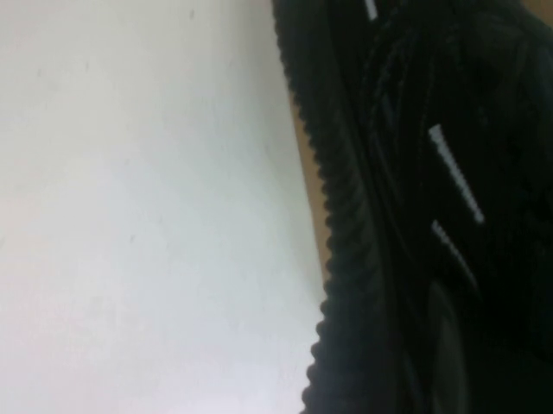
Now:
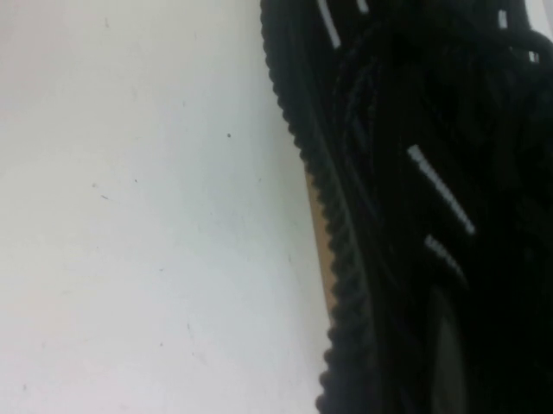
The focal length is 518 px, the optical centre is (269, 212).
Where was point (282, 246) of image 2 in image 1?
[260, 126]
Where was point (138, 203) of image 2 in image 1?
[92, 79]
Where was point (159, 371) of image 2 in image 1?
[132, 261]
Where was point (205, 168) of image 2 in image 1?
[167, 37]
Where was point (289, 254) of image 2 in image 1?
[268, 135]
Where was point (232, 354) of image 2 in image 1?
[210, 242]
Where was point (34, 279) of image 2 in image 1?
out of view
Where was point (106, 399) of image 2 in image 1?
[77, 292]
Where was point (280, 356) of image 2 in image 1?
[261, 242]
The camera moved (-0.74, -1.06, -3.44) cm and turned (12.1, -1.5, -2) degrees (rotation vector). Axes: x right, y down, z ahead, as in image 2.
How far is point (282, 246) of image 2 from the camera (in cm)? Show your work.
In image 1: (260, 126)
Lens distortion: small
Without the rotation = (260, 126) rotated by (-12.1, 1.5, 2) degrees = (275, 236)
Disparity in y = 236 − 246 = -10 px
Pixels from centre = 236 − 212 = 24 px
Depth = (focal length × move down − pixels from centre × move ahead) ÷ disparity = (518 × (-1.06) − 24 × (-3.44)) ÷ (-10) = (-549.08 − (-82.56)) ÷ (-10) = -466.52 ÷ (-10) = 46.7 cm
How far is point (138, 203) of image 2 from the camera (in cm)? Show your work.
In image 1: (92, 79)
Lens distortion: small
Without the rotation = (92, 79) rotated by (-12.1, 1.5, 2) degrees = (115, 186)
Disparity in x = 115 − 138 = -23 px
Pixels from centre = 115 − 269 = -154 px
Depth = (focal length × move right − pixels from centre × move ahead) ÷ disparity = (518 × (-0.74) − (-154) × (-3.44)) ÷ (-23) = (-383.32 − 529.76) ÷ (-23) = -913.08 ÷ (-23) = 39.7 cm
